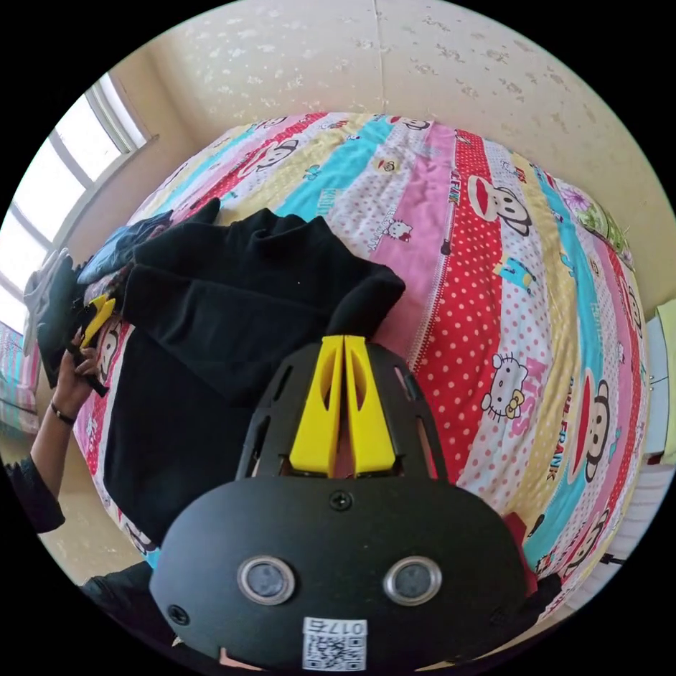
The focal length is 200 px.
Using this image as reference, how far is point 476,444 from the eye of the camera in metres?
0.19

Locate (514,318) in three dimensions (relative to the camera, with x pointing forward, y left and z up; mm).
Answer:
(229, -263, 31)

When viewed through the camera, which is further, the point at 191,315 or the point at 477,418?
the point at 191,315

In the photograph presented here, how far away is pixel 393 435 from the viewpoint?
0.214 feet

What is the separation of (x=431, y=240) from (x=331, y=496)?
363 millimetres

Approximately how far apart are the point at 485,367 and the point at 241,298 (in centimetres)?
33.5

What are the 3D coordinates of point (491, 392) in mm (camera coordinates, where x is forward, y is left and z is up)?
(204, -194, -67)

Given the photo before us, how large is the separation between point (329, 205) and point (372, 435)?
1.306 ft

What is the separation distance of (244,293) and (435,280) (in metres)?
0.27

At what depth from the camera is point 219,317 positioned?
0.25 meters

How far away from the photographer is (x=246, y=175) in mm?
434

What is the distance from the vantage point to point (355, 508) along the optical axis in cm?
4.1

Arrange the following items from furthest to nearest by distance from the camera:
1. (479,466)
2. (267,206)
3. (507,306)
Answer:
1. (267,206)
2. (507,306)
3. (479,466)

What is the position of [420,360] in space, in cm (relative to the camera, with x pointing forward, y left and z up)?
(22.9, -9.9, -2.7)

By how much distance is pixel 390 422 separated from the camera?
0.07 meters

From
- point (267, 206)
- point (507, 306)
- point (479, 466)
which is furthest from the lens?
point (267, 206)

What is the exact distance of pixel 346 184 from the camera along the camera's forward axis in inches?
14.17

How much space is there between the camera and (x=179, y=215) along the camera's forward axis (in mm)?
425

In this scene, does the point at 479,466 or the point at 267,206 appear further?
the point at 267,206

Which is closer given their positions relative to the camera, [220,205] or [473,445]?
[473,445]

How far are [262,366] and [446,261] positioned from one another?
0.30 meters

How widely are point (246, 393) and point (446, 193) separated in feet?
1.74

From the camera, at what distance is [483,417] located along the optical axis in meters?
0.20
